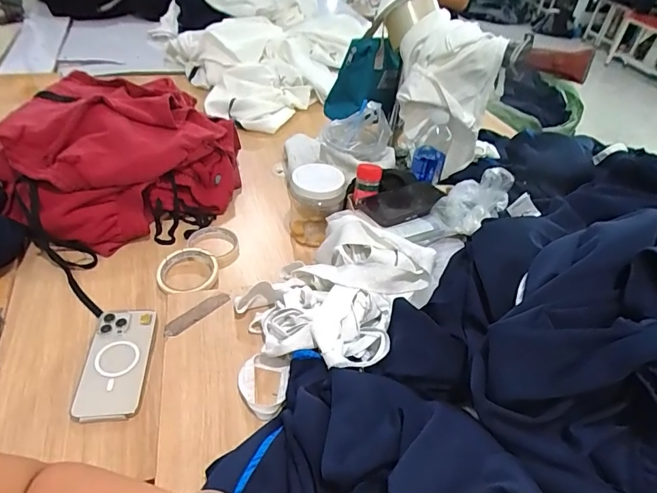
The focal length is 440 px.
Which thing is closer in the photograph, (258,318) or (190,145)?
(258,318)

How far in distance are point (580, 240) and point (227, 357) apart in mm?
427

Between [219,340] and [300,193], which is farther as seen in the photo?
[300,193]

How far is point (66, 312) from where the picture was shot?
64.1cm

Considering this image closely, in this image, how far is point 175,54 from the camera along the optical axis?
1.280m

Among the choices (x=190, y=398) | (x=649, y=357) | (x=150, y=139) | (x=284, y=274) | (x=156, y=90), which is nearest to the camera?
(x=649, y=357)

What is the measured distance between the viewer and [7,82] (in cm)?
107.7

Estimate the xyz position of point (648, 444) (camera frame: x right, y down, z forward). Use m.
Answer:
(0.249, 0.154, 0.341)

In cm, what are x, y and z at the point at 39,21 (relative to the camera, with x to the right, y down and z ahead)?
(-95.8, -74.6, 145.4)

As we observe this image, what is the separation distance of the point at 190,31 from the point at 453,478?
1.373 meters

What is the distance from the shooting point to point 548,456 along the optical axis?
0.356m

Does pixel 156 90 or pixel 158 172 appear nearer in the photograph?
pixel 158 172

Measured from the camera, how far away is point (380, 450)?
38.8 centimetres

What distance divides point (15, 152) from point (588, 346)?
0.835m

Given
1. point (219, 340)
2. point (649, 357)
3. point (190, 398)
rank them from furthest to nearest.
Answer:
point (219, 340) → point (190, 398) → point (649, 357)

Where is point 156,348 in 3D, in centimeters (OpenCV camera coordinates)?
(-24.1, 14.3, 61.4)

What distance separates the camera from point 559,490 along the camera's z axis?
334 millimetres

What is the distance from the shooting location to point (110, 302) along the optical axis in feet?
2.214

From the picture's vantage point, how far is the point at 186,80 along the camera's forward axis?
4.096ft

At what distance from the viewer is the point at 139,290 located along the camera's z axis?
0.679 meters

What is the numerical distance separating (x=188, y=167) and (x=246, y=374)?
1.425 feet

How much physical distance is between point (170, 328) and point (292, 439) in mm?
250

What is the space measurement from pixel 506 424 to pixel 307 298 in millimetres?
286
